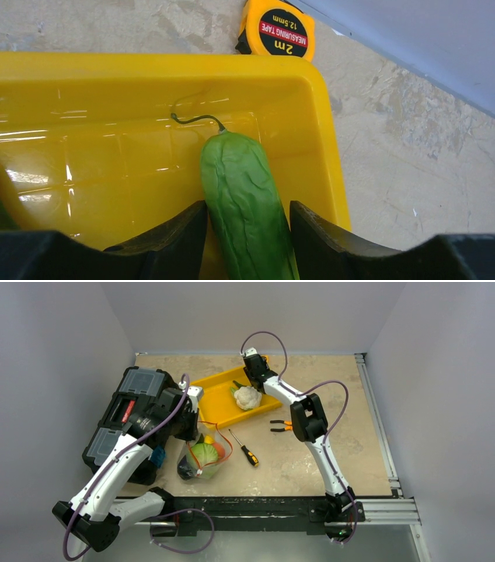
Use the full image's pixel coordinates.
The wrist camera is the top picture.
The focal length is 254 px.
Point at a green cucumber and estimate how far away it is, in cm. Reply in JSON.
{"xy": [238, 175], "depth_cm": 12.5}
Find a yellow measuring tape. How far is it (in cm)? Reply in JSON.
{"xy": [274, 29], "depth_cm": 17.7}
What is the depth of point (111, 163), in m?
0.141
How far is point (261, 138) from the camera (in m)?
0.175
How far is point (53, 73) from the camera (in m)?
0.088
